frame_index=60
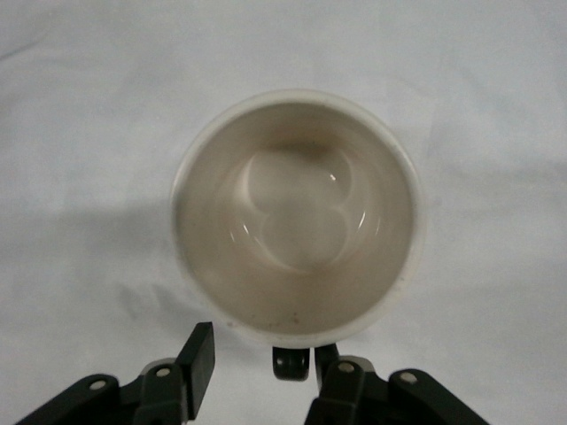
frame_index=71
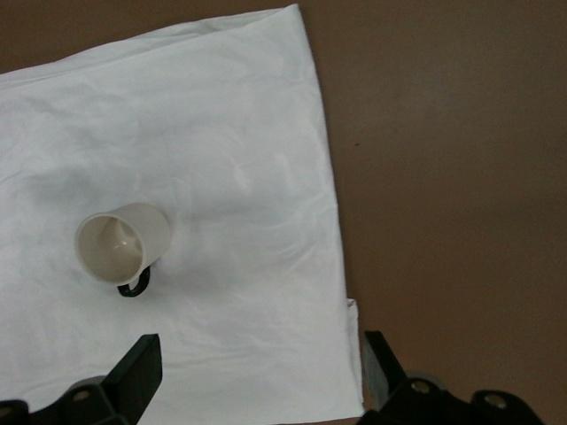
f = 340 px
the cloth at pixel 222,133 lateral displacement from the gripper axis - Left by 0.074 metres.
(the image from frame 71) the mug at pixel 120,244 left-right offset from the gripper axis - Left by 0.227 metres.
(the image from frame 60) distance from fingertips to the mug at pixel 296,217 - 0.068 metres.
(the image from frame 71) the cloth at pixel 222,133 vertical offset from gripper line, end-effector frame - Up by 0.135 metres.
